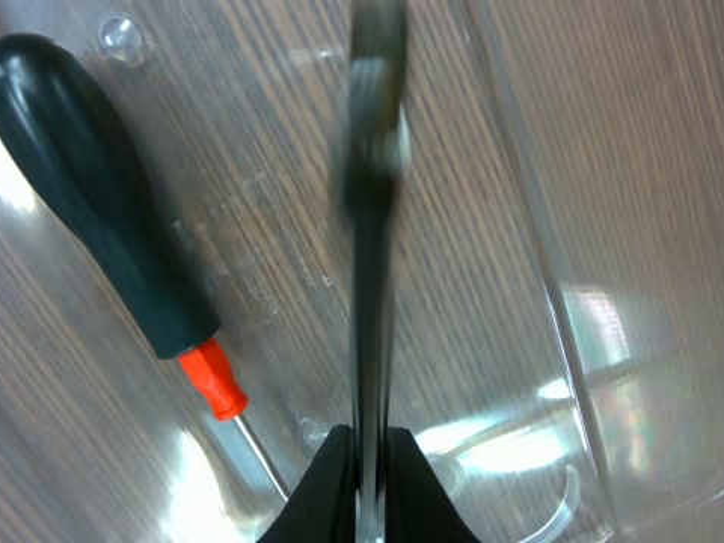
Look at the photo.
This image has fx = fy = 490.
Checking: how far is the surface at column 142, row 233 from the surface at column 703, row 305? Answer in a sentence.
Measured point to point, the surface at column 142, row 233 and the surface at column 703, row 305 are 16.7 centimetres apart.
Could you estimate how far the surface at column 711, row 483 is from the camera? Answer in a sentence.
From the lens, the surface at column 711, row 483 is about 17.6 centimetres away.
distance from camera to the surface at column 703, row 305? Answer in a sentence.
The range from the camera to the surface at column 703, row 305 is 15.4 centimetres.
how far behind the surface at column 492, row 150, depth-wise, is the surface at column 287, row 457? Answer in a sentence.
Behind the surface at column 492, row 150, at a greater camera distance, sits the surface at column 287, row 457, by 2.5 centimetres.
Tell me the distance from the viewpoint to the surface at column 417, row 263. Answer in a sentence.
From where the picture was taken, the surface at column 417, row 263 is about 14.1 centimetres away.
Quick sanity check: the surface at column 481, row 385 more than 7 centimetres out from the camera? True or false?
true
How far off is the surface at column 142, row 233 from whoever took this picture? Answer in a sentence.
The z-distance from the camera to the surface at column 142, row 233 is 11.5 centimetres.
